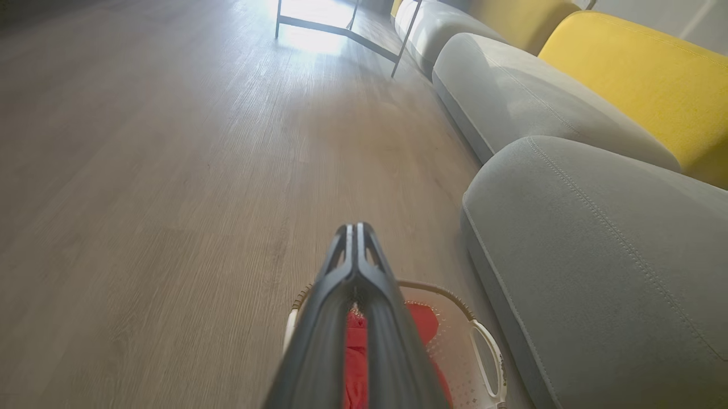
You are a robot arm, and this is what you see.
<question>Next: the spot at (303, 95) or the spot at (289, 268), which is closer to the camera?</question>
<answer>the spot at (289, 268)</answer>
